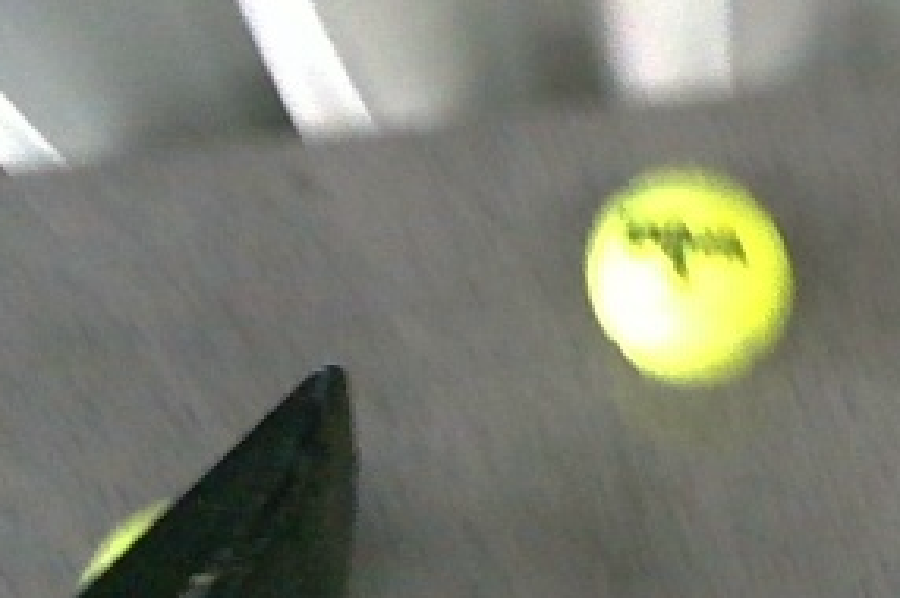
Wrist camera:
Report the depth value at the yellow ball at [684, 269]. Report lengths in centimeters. About 42 centimeters
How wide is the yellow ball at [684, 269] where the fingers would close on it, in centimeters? About 7 centimeters
